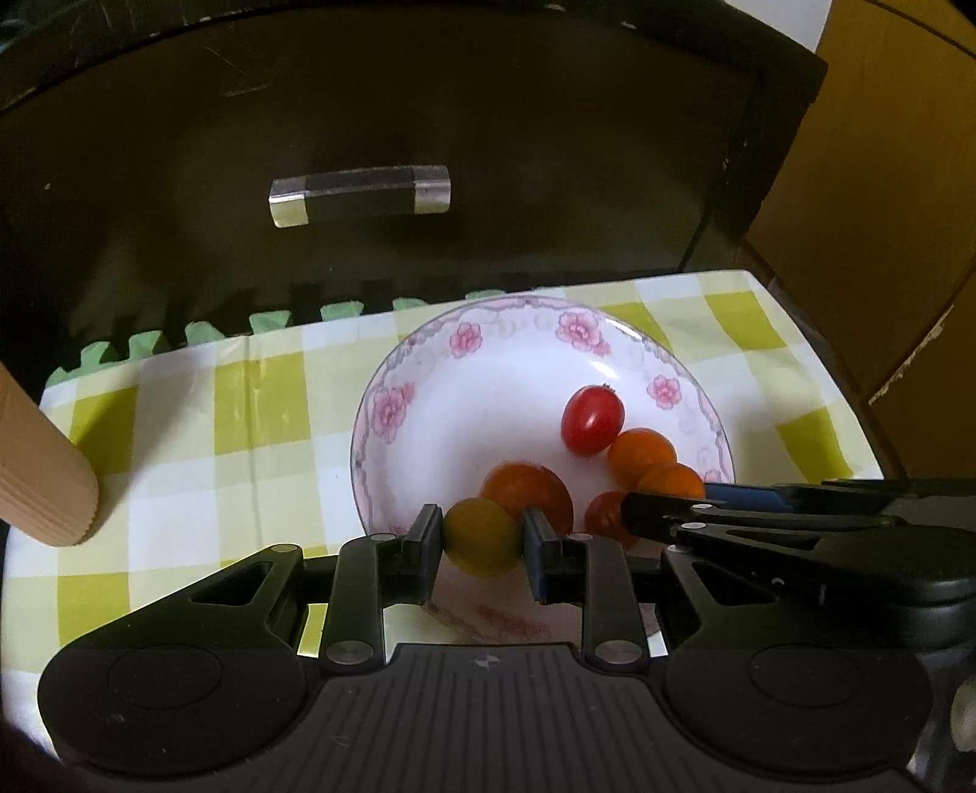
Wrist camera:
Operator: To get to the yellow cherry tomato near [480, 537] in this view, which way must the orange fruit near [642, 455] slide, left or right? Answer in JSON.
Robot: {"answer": "left"}
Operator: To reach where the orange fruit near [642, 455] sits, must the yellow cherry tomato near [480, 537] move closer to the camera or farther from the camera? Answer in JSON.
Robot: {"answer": "farther"}
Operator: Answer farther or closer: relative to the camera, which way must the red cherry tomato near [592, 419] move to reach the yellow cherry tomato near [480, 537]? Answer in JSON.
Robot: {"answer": "closer"}
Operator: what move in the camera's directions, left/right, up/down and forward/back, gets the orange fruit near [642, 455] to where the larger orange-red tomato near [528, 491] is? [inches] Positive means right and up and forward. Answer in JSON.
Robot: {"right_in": -2.3, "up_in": -0.4, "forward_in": -1.3}
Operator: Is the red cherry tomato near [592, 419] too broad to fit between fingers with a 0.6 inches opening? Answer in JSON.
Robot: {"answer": true}
